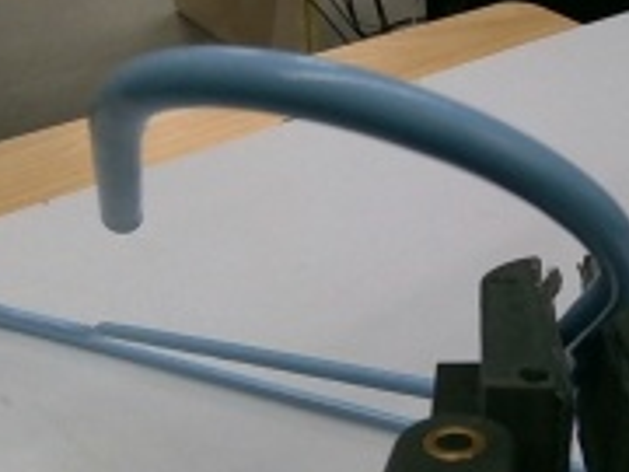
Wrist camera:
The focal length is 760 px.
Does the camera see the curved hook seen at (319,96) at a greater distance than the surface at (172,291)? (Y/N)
N
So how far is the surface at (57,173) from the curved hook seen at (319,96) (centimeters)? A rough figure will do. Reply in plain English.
Straight-line distance, the surface at (57,173) to the curved hook seen at (319,96): 35 centimeters.
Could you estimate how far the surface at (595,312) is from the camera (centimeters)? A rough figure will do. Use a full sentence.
The image puts the surface at (595,312) at a depth of 9 centimeters.
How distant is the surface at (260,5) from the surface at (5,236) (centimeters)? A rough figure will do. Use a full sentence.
Measured point to point, the surface at (5,236) and the surface at (260,5) are 147 centimeters apart.
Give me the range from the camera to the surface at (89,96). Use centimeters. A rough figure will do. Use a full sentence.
Relative to the camera, the surface at (89,96) sits at a depth of 169 centimeters.
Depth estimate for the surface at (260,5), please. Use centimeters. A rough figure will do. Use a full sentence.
Along the camera's viewing axis, the surface at (260,5) is 171 centimeters out.
